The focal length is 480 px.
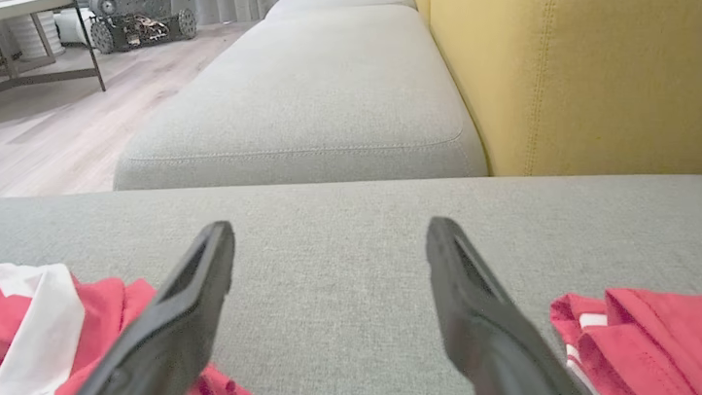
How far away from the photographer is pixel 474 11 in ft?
2.63

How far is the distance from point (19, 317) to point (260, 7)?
151.76 inches

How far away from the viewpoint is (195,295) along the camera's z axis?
0.275 ft

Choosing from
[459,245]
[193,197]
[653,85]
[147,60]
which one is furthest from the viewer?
[147,60]

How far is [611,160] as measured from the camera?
1.937 ft

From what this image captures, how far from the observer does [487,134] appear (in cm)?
72.3

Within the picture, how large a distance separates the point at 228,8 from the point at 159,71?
1417 millimetres

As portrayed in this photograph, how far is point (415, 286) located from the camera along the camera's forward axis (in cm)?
33.0

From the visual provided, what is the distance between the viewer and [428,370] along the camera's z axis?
271mm

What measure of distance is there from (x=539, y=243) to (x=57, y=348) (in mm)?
319

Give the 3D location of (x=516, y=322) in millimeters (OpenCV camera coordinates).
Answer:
(27, 20, 79)

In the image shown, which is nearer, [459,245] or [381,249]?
[459,245]

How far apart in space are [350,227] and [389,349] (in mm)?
136

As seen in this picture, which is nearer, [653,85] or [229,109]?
[653,85]

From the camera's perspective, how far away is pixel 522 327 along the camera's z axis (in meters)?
0.08

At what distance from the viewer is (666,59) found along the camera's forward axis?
52.6 cm

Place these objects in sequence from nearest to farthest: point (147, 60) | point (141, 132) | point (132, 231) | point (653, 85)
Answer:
point (132, 231) < point (653, 85) < point (141, 132) < point (147, 60)

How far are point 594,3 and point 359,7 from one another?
1.07m

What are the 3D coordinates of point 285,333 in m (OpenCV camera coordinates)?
(-0.042, 0.086, 0.300)

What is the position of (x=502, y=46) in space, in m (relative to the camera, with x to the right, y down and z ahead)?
(0.199, -0.200, 0.642)

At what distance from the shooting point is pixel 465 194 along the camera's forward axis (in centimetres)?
45.6

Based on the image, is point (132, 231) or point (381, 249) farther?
point (132, 231)

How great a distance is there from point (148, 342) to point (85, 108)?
7.694 feet
